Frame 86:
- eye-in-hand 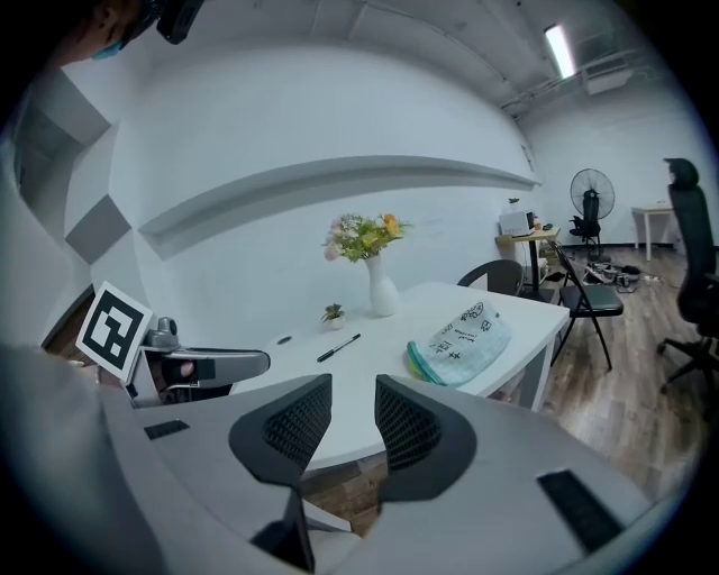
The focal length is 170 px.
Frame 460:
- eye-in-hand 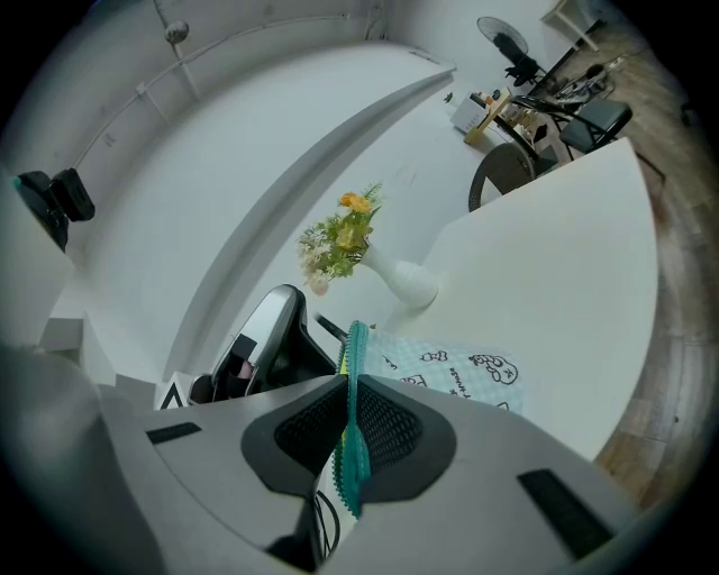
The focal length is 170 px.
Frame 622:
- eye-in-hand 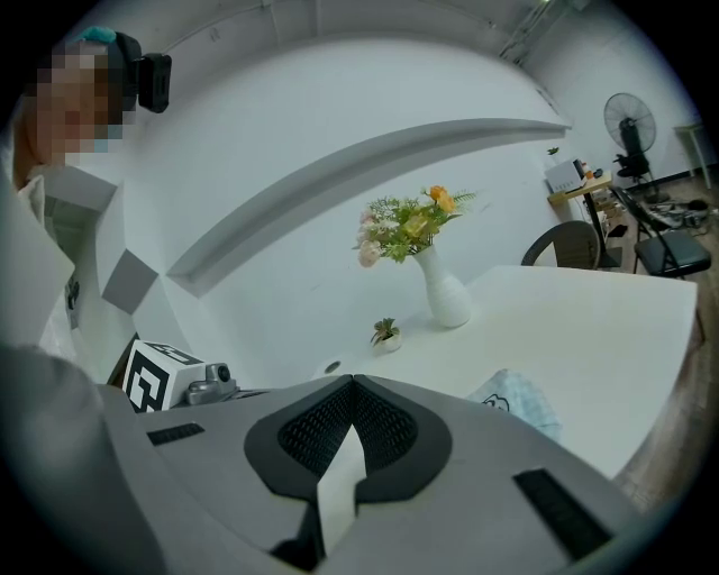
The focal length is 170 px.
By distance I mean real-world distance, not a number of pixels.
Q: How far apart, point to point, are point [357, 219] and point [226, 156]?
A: 0.673 m
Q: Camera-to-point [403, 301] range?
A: 0.763 m
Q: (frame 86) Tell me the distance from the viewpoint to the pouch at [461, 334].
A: 0.249 m
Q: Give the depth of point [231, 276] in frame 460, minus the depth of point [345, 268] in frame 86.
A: -0.210 m
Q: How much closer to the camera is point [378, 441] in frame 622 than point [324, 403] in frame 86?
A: 0.021 m
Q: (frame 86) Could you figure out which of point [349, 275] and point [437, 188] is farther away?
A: Point [437, 188]
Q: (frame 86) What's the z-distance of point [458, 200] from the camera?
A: 1.200 m
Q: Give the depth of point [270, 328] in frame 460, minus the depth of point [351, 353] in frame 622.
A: -0.471 m
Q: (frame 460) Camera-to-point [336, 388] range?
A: 0.092 m
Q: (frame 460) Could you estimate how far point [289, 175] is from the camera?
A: 0.679 m
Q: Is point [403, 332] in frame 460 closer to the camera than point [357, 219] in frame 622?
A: Yes
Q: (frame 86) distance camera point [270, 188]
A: 0.725 m
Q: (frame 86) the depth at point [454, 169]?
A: 1.149 m
